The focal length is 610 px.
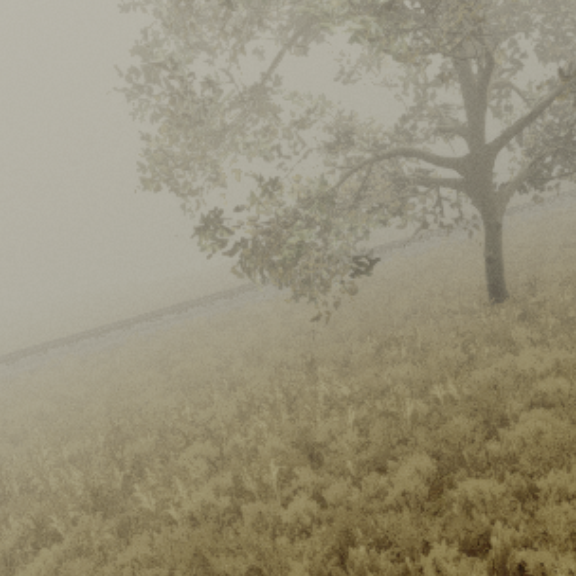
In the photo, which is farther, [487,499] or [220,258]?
[220,258]

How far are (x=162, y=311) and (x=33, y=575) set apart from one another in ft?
67.7

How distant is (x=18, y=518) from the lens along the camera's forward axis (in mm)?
9157

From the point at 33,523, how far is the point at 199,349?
8696 millimetres

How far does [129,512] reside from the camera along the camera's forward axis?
8300 mm

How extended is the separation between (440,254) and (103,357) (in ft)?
43.9

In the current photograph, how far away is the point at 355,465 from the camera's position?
7598mm

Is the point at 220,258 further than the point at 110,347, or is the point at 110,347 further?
the point at 220,258

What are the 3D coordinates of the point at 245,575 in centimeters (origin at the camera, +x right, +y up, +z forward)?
(-43, -303, 621)

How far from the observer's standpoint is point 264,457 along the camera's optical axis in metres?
8.07

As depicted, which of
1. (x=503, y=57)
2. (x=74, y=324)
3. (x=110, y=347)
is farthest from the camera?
(x=74, y=324)

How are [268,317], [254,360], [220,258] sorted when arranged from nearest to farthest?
1. [254,360]
2. [268,317]
3. [220,258]

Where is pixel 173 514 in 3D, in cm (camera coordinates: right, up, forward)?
(-139, -284, 752)

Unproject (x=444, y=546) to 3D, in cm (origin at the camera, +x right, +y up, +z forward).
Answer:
(148, -245, 539)

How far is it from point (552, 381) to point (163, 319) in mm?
19410

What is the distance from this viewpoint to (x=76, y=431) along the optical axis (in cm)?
1322

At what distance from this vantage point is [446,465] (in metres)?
7.48

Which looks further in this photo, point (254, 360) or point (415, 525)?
point (254, 360)

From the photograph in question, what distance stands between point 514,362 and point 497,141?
16.8 ft

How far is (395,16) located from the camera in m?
10.1

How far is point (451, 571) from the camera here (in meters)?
5.12

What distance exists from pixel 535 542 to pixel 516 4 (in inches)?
534
